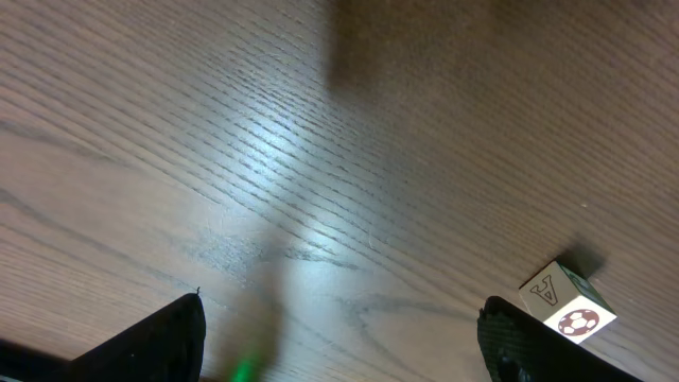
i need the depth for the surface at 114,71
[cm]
16.6 cm
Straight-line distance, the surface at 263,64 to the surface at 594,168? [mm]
177 mm
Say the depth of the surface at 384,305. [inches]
9.1 in
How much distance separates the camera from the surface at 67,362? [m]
0.278 m
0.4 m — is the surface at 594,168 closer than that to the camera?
yep
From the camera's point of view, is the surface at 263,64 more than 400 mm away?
nope
